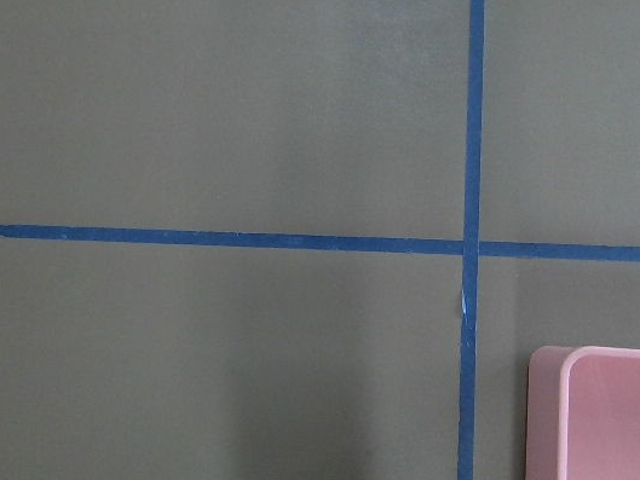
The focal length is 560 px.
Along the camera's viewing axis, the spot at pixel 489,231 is 378 mm out.
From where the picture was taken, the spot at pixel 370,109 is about 395 mm away.
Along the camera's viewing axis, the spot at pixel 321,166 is 396 mm out.
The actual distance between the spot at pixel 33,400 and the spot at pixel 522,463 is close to 339 mm.
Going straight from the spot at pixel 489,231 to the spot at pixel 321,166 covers 125 mm.
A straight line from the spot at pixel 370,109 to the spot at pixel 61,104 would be 231 mm long.
